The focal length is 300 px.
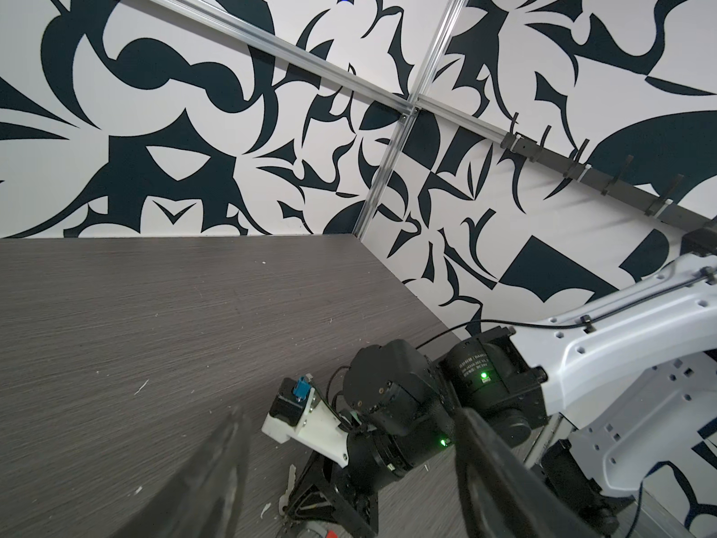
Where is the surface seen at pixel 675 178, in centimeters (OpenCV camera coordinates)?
(54.0, -14.4, 52.3)

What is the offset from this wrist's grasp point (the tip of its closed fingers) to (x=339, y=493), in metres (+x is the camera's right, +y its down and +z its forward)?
(-0.014, 0.143, 0.184)

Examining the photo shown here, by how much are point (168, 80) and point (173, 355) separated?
0.450 meters

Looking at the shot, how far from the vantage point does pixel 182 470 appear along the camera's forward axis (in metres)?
0.068

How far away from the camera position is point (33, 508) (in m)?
0.276

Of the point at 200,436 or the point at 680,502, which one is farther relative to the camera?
the point at 680,502

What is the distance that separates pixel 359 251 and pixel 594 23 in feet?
2.412

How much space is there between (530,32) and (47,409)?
3.506 feet

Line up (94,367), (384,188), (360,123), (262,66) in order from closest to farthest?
(94,367), (262,66), (360,123), (384,188)

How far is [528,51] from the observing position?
702mm

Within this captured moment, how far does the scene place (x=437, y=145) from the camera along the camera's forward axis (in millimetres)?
877

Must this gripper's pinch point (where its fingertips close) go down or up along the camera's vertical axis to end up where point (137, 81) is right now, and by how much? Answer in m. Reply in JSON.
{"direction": "up", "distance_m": 0.349}

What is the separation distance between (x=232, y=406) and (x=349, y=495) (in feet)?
0.705

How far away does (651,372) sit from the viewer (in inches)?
13.59

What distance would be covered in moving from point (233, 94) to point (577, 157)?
71.6 cm

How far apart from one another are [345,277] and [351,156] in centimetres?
34.8

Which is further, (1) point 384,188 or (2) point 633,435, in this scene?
(1) point 384,188

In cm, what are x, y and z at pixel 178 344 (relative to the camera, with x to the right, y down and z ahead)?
(-27.8, 10.8, 45.7)

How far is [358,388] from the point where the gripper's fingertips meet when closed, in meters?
0.172

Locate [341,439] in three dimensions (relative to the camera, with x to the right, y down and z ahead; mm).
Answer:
(-18, 162, 314)

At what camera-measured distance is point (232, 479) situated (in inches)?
3.30

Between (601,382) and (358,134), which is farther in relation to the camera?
(358,134)

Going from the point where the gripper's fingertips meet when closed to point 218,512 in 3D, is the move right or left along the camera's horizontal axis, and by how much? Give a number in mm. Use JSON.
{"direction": "left", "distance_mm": 32}

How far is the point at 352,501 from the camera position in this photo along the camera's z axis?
28.6cm

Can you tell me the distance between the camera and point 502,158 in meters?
0.761

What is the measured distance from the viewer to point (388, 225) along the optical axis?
1.027m

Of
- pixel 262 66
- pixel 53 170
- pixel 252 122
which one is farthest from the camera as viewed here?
pixel 252 122
